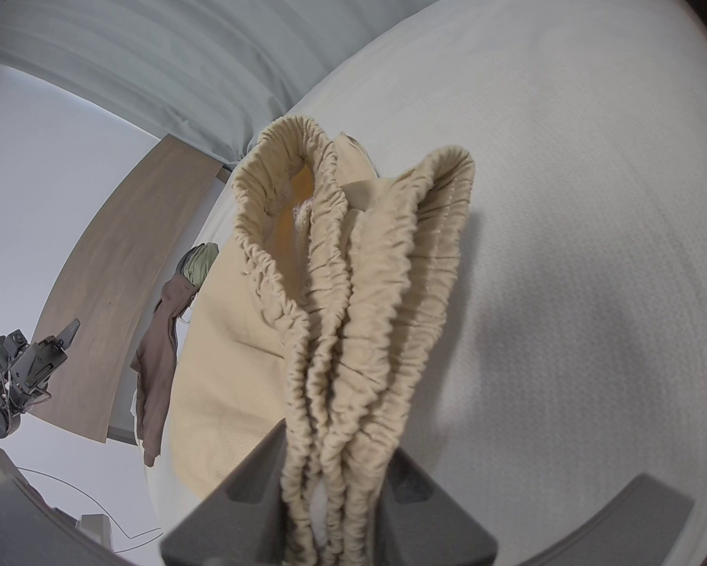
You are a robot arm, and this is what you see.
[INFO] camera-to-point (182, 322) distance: 33.3 centimetres.
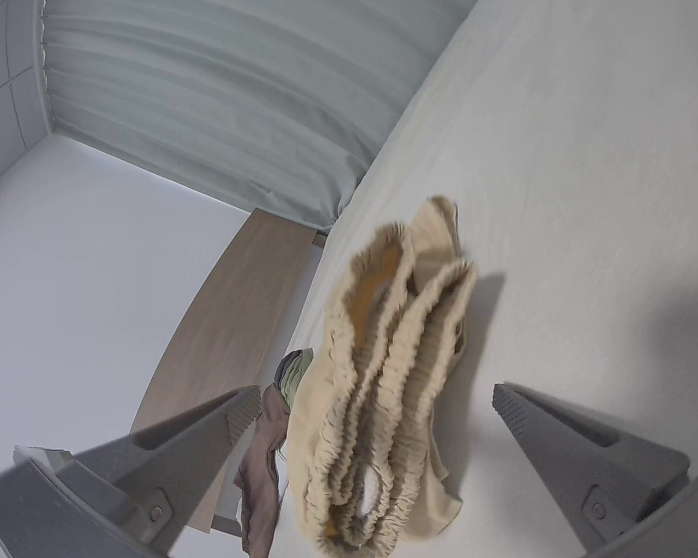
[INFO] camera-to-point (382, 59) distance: 72.0 centimetres.
